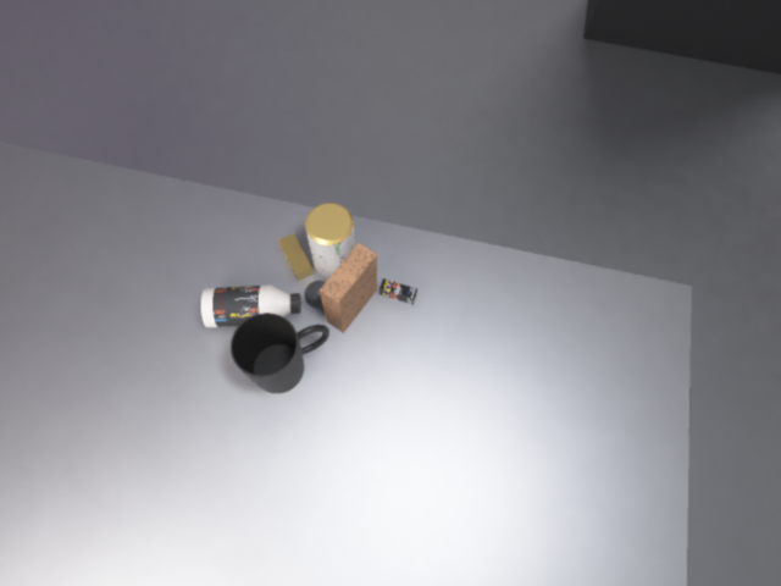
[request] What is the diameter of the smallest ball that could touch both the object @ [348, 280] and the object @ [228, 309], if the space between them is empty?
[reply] ~3.7 cm
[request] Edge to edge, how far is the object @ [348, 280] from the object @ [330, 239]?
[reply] ~1.7 cm
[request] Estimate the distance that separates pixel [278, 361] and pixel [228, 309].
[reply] ~10.2 cm
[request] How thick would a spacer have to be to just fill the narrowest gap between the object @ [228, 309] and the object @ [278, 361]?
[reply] ~2.1 cm
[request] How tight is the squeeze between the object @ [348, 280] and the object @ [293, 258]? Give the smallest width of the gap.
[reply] ~6.4 cm
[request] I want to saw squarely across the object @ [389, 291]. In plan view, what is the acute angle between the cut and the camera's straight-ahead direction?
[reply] ~18°
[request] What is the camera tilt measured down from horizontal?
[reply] ~67°
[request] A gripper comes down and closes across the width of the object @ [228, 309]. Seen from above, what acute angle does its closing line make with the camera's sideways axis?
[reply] ~84°
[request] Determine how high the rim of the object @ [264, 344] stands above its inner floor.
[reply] ~10.8 cm
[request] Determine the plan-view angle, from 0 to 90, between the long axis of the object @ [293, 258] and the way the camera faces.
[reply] ~30°
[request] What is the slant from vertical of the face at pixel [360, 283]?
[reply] ~1°
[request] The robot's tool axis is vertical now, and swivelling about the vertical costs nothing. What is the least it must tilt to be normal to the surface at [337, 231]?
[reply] ~2°
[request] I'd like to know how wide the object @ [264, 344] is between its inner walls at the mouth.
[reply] ~8.0 cm
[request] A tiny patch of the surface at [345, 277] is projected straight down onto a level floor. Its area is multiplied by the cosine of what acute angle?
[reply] ~1°
